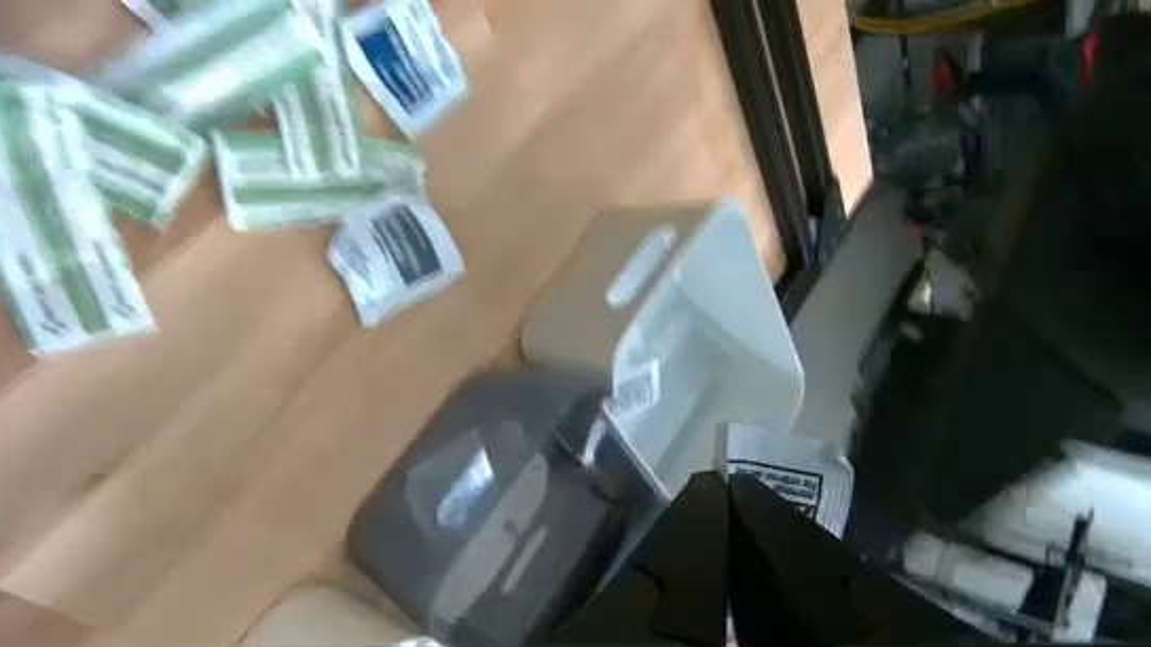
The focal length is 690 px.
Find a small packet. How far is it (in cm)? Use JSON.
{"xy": [396, 263], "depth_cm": 31.3}
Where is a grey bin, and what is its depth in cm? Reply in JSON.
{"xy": [496, 516], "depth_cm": 39.8}
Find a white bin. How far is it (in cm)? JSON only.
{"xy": [680, 318], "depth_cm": 49.7}
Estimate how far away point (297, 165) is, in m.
0.269
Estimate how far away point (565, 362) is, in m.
0.350
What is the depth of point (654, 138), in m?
0.441
